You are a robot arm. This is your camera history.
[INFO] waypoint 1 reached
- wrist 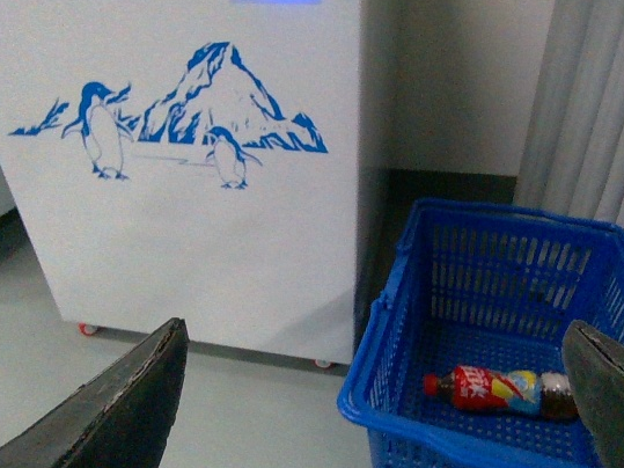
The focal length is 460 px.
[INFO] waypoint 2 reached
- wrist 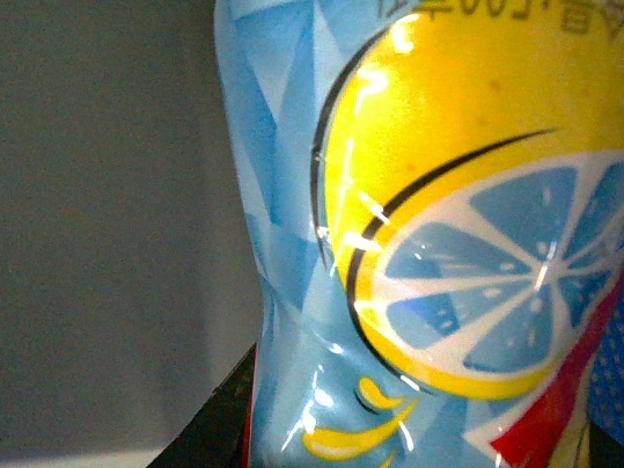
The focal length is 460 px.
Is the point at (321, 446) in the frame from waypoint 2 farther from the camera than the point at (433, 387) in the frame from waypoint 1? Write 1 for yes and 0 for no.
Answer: 0
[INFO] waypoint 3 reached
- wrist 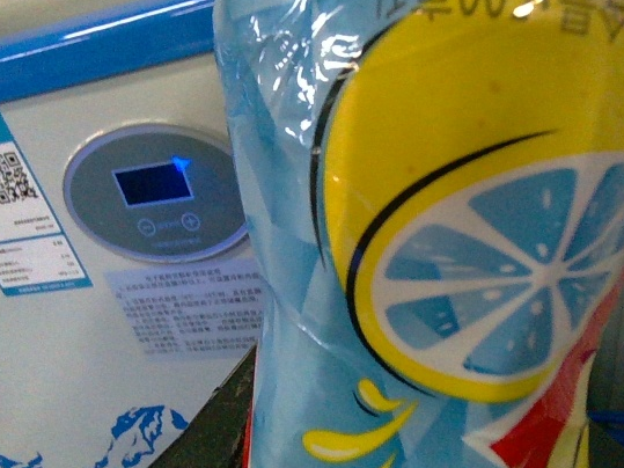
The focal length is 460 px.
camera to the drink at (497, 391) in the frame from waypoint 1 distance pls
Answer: 63.0 centimetres
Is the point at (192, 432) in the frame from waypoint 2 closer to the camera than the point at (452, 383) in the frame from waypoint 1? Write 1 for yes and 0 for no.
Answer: 1
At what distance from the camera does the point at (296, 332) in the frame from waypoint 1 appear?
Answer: 70.7 centimetres
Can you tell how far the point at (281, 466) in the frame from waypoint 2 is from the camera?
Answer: 6.7 centimetres
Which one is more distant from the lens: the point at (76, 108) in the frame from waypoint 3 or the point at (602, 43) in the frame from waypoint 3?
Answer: the point at (76, 108) in the frame from waypoint 3
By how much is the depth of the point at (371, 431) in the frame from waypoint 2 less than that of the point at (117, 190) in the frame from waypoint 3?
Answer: 15.4 centimetres
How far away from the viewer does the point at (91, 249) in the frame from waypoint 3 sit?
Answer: 24.2 centimetres
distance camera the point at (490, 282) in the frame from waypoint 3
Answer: 6.0 centimetres
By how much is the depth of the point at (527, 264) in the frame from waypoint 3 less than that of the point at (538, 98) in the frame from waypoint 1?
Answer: 95.5 centimetres
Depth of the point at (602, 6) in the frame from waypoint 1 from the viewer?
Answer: 72.6 centimetres
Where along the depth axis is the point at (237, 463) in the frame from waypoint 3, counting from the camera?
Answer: 6.9 centimetres
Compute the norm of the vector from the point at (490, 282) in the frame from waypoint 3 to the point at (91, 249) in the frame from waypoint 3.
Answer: 22.8 centimetres
